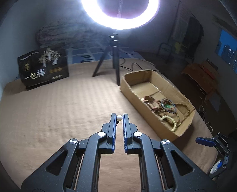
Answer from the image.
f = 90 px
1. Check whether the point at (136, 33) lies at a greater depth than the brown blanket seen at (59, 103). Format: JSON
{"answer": true}
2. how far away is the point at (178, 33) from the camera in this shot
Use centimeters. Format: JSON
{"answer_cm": 128.2}
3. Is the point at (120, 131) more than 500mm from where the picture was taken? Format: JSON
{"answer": false}
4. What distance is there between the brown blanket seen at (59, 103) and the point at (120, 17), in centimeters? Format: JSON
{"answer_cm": 35.1}
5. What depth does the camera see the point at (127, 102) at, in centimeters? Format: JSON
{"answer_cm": 30.5}
